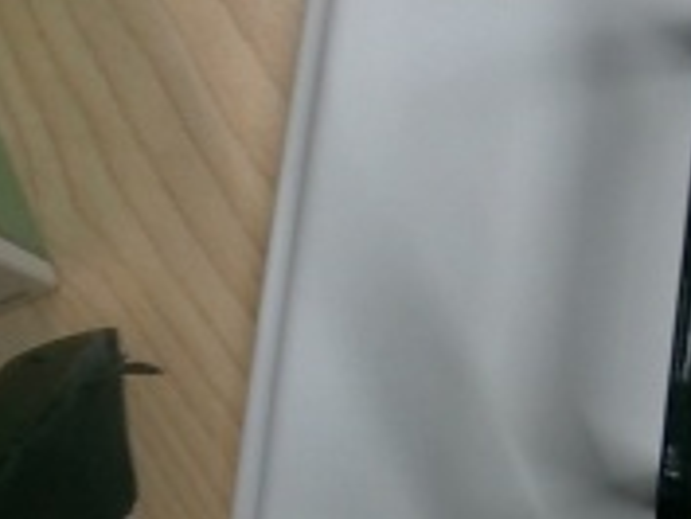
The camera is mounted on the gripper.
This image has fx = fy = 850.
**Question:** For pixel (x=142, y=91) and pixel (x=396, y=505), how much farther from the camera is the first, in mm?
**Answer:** 34

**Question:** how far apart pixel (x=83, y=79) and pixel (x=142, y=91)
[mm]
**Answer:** 13

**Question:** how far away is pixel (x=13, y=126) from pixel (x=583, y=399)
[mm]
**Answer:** 137

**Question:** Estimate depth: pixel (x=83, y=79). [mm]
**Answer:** 196

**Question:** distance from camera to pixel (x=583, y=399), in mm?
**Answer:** 169

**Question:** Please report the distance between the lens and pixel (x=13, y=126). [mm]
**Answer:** 194

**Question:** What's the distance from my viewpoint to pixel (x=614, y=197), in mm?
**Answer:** 175

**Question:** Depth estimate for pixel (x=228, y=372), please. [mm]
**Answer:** 190

